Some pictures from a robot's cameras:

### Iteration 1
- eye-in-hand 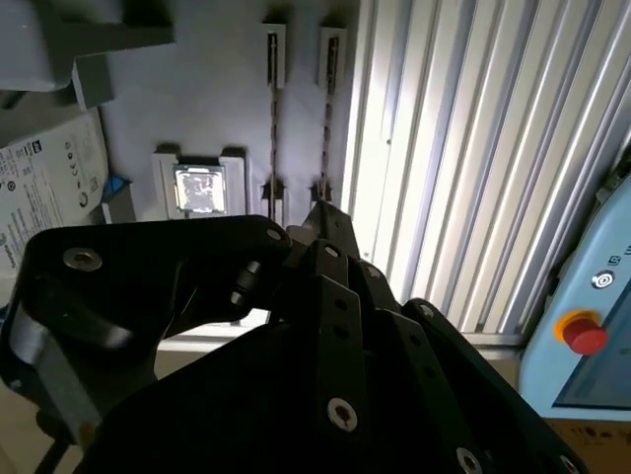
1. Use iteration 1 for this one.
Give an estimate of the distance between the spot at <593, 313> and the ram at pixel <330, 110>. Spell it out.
Twenty-seven centimetres

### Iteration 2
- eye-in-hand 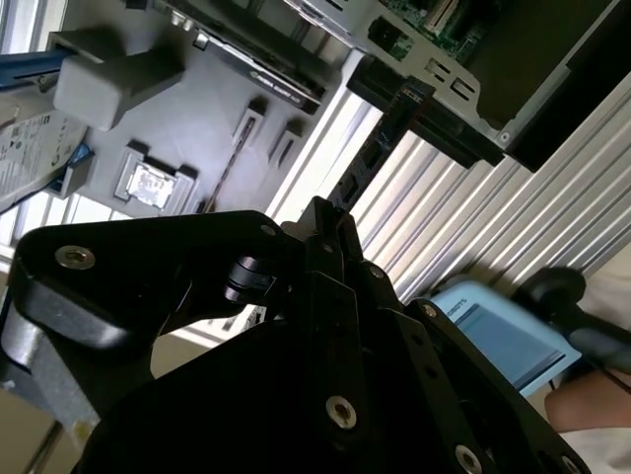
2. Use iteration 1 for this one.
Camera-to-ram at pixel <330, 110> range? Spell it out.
Twenty-seven centimetres

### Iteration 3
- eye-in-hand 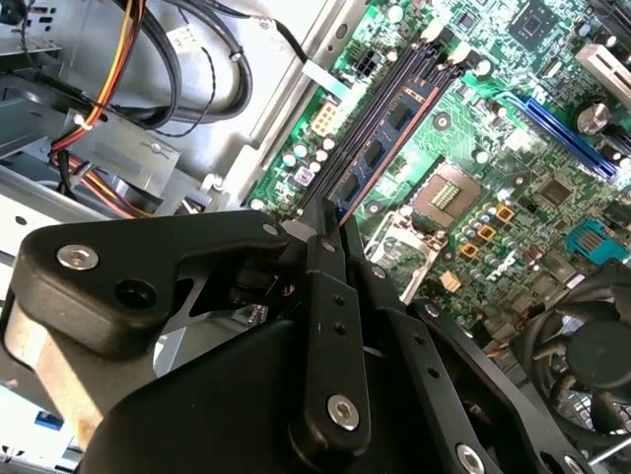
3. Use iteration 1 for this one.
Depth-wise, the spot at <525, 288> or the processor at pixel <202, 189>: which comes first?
The processor at pixel <202, 189>
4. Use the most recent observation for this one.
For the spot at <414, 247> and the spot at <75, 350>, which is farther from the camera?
The spot at <414, 247>
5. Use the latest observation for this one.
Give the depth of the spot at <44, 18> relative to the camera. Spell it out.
Twenty-two centimetres
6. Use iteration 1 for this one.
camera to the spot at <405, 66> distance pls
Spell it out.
Twenty-six centimetres
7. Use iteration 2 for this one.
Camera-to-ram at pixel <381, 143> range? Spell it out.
Thirteen centimetres
